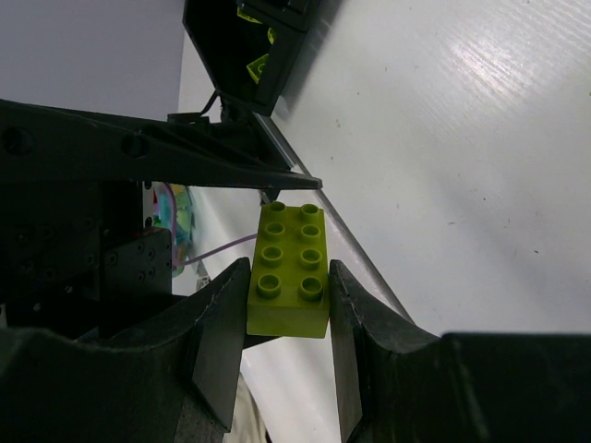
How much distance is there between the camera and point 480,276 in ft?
0.961

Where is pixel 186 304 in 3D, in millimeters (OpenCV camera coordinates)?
(-30, 22, 94)

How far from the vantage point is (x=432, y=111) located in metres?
0.296

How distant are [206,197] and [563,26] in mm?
712

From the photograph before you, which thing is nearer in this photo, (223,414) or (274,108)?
(223,414)

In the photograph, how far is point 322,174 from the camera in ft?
1.436

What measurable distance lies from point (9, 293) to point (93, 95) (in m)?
0.697

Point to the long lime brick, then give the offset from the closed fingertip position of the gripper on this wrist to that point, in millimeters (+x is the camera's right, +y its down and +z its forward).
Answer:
(288, 254), offset (-1, -4, 5)

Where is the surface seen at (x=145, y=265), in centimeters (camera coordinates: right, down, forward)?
(-7.7, 2.2, 17.7)

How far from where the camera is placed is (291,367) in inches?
25.38

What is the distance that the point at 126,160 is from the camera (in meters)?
0.120

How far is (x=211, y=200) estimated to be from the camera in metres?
0.790

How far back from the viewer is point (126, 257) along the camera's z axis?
0.163m

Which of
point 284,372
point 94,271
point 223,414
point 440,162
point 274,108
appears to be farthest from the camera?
point 284,372

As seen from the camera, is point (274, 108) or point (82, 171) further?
point (274, 108)

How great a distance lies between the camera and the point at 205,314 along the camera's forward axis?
0.284 feet

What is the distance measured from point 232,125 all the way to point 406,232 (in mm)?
297
